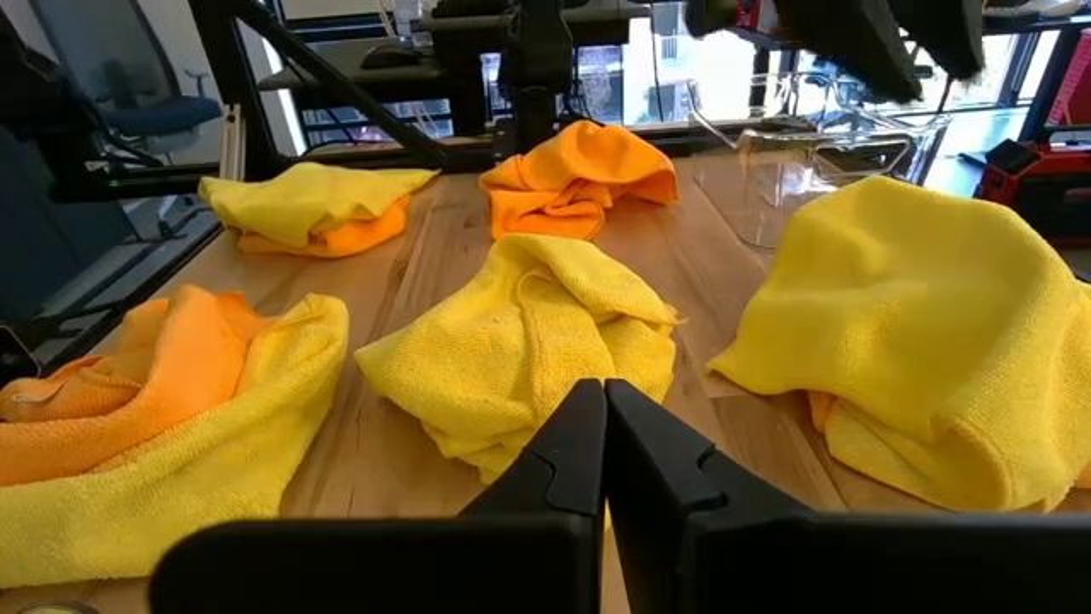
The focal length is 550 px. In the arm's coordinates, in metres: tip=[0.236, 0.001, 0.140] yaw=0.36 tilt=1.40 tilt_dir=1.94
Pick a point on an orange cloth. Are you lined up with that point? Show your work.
Orange cloth: pixel (89, 411)
Going straight down, the gripper lands: below the picture
Error right in the picture ≈ -0.235 m
Error up in the picture ≈ 0.113 m
Picture right, in the arm's axes = (cos(yaw), sin(yaw)) = (cos(0.36), sin(0.36)) = (0.936, 0.352)
Picture up, in the arm's axes = (-sin(yaw), cos(yaw)) = (-0.352, 0.936)
Move = error right × picture right + error up × picture up = -0.235 × (0.936, 0.352) + 0.113 × (-0.352, 0.936) = (-0.260, 0.023) m
Target = tip + move = (0.236, 0.001) + (-0.260, 0.023) = (-0.024, 0.024) m
Distance to move = √((-0.260)² + 0.023²) = 0.261 m
Lined up (within 0.02 m)? 0.261 ≥ 0.02, so no
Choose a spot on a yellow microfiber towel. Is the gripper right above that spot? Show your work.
Yellow microfiber towel: pixel (554, 318)
Going straight down, the gripper lands: below the picture
Error right in the picture ≈ -0.015 m
Error up in the picture ≈ 0.184 m
Picture right, in the arm's axes = (cos(yaw), sin(yaw)) = (cos(0.36), sin(0.36)) = (0.936, 0.352)
Picture up, in the arm's axes = (-sin(yaw), cos(yaw)) = (-0.352, 0.936)
Move = error right × picture right + error up × picture up = -0.015 × (0.936, 0.352) + 0.184 × (-0.352, 0.936) = (-0.079, 0.167) m
Target = tip + move = (0.236, 0.001) + (-0.079, 0.167) = (0.157, 0.168) m
Distance to move = √((-0.079)² + 0.167²) = 0.185 m
Lined up (within 0.02 m)? 0.185 ≥ 0.02, so no
